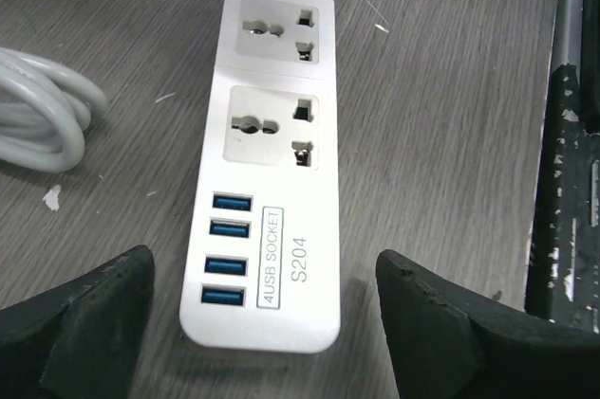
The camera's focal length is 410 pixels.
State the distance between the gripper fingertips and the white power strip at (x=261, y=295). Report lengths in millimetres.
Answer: 27 millimetres
